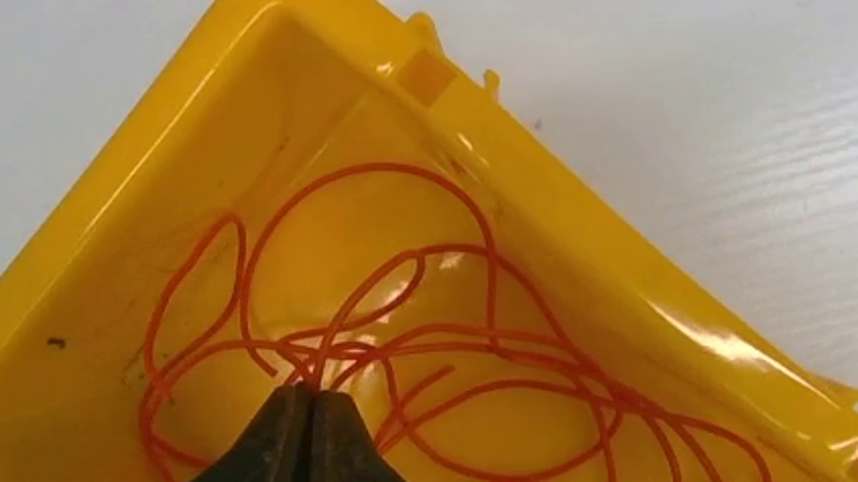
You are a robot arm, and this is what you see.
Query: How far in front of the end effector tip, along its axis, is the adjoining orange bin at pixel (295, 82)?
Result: About 52 mm.
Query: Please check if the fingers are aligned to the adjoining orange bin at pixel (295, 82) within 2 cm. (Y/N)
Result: N.
